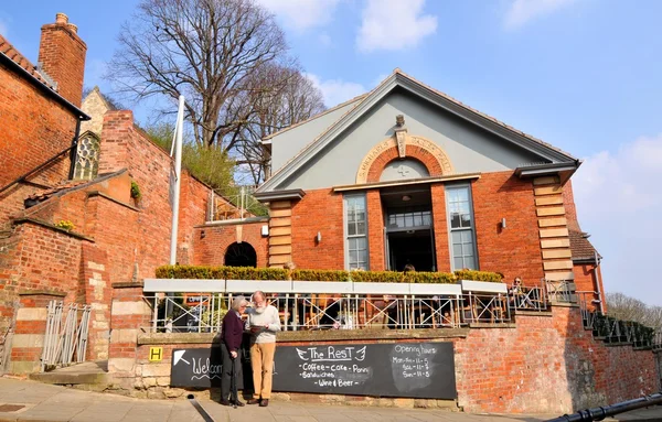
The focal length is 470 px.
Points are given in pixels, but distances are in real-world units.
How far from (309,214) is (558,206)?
7.43 m

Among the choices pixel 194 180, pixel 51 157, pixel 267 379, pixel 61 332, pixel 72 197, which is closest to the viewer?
pixel 267 379

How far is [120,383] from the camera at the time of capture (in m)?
7.80

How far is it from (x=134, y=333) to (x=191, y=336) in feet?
3.09

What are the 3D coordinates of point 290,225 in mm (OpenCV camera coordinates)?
(-1322, 471, 15500)

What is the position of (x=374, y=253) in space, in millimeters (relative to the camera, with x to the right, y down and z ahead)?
(1341, 1324, 14531)

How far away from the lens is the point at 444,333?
28.5ft

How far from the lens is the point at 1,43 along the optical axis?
13703 mm

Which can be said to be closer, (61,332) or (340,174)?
(61,332)

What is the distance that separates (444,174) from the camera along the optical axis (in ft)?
47.9

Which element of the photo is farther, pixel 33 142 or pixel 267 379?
pixel 33 142

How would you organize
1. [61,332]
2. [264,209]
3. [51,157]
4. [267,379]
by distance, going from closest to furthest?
[267,379], [61,332], [51,157], [264,209]

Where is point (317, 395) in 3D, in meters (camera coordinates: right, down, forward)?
(-0.24, 3.22, 8.26)

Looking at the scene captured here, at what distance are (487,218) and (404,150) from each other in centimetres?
332

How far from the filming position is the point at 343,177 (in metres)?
15.4

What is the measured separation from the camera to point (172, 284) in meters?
8.21

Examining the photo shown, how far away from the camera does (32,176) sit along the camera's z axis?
14094mm

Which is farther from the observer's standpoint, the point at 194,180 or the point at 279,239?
the point at 194,180

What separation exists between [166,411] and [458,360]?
5.03 metres

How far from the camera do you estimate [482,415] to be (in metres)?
8.29

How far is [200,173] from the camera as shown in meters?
22.3

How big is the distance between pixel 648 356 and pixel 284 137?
14658mm

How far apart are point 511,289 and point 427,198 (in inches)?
193
